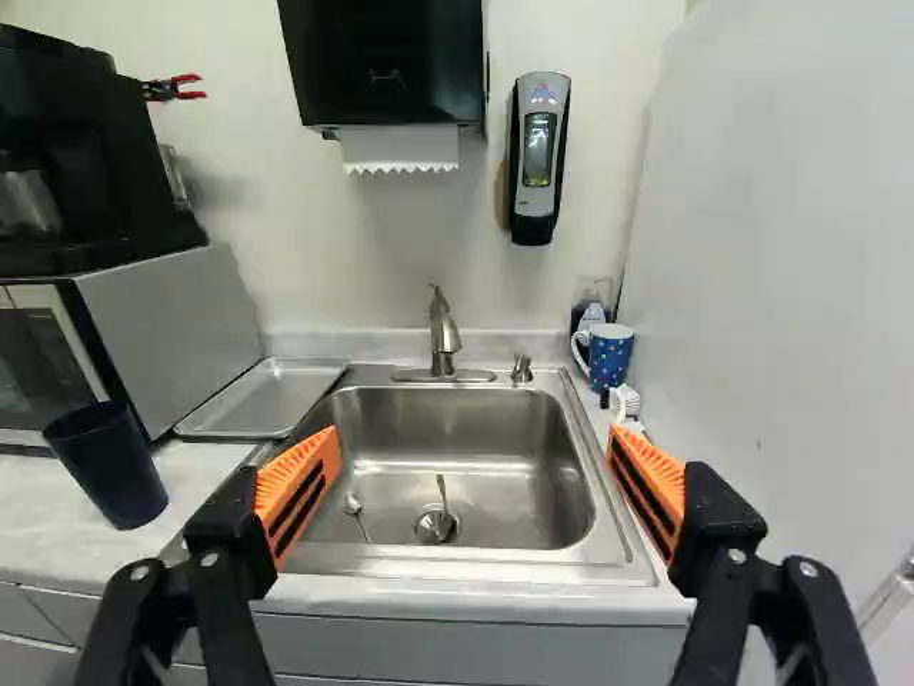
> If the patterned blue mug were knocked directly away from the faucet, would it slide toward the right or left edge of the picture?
right
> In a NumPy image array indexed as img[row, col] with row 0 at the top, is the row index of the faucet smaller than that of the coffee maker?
no
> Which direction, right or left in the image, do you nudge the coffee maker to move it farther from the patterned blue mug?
left
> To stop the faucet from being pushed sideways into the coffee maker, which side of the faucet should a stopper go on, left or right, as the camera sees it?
left
